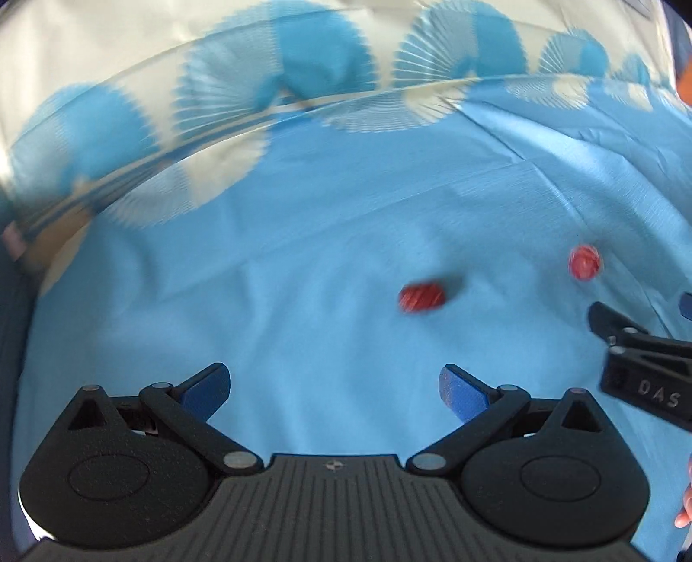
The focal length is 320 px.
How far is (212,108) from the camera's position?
0.337 metres

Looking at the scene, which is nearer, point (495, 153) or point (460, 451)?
point (460, 451)

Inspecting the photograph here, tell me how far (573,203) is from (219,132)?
16.47 inches

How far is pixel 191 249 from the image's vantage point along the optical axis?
0.293m

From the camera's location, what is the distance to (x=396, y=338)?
21.2 cm

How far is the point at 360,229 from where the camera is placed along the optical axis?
0.272 m

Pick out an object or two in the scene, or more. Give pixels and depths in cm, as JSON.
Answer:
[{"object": "blue cloth", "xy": [302, 242], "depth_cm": 27.4}, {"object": "lighter red fruit", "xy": [585, 263], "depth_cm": 20.1}, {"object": "dark red fruit", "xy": [422, 298], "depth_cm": 21.2}]

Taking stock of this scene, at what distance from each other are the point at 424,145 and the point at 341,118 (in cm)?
11.8

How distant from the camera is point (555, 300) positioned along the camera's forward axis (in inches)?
8.03

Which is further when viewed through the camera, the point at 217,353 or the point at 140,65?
the point at 140,65

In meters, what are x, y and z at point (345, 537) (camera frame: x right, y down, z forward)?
(0.001, 0.040, 0.040)

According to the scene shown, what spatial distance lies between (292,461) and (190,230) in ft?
0.994

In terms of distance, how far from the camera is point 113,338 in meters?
0.247

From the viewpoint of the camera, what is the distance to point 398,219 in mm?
271

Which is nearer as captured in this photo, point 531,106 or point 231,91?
point 231,91

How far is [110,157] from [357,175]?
12.87 inches

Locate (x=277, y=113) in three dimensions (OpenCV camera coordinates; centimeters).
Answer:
(-7.6, -22.5, 36.7)

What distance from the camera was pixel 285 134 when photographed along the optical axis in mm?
368
